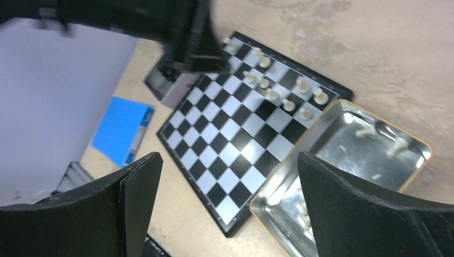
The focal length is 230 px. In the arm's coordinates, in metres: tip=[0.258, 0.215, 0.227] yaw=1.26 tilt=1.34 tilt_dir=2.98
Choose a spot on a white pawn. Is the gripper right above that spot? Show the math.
White pawn: at (320, 98)
Spot straight below the gripper: (313, 194)
Gap right in the image ~ 0.033 m
Gap up in the image ~ 0.129 m
Image right, in the arm's axes = (cos(yaw), sin(yaw)) = (cos(1.26), sin(1.26)) = (0.306, 0.952)
Image up, in the arm's axes = (-sin(yaw), cos(yaw)) = (-0.952, 0.306)
Move = gap right * image right + gap up * image up = 0.033 * (0.306, 0.952) + 0.129 * (-0.952, 0.306) = (-0.113, 0.071) m
Target = tip + move = (0.258, 0.215) + (-0.113, 0.071) = (0.145, 0.286) m
Length of the move = sqrt((-0.113)**2 + 0.071**2) = 0.133 m
Lined up (within 0.02 m)? 0.133 >= 0.02, so no
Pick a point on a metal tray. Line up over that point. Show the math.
Metal tray: at (355, 153)
Spot straight below the gripper: (313, 194)
Gap right in the image ~ 0.059 m
Gap up in the image ~ 0.048 m
Image right, in the arm's axes = (cos(yaw), sin(yaw)) = (cos(1.26), sin(1.26)) = (0.306, 0.952)
Image up, in the arm's axes = (-sin(yaw), cos(yaw)) = (-0.952, 0.306)
Move = gap right * image right + gap up * image up = 0.059 * (0.306, 0.952) + 0.048 * (-0.952, 0.306) = (-0.028, 0.071) m
Target = tip + move = (0.258, 0.215) + (-0.028, 0.071) = (0.230, 0.286) m
Length of the move = sqrt((-0.028)**2 + 0.071**2) = 0.076 m
Lined up already (within 0.02 m)? 0.076 >= 0.02, so no
